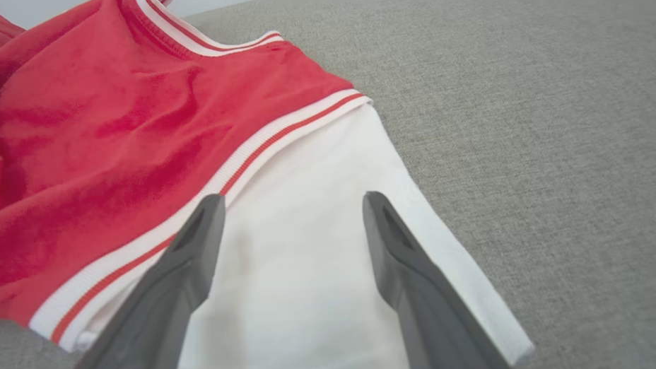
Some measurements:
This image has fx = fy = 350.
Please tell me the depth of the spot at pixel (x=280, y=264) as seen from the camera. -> 12.3 cm.
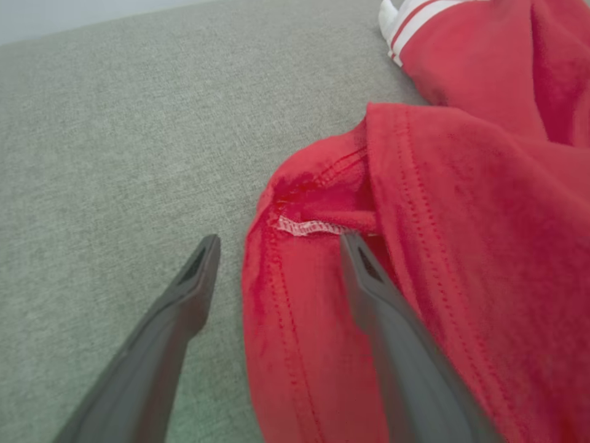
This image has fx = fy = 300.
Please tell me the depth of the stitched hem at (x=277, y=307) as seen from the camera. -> 10.6 cm.
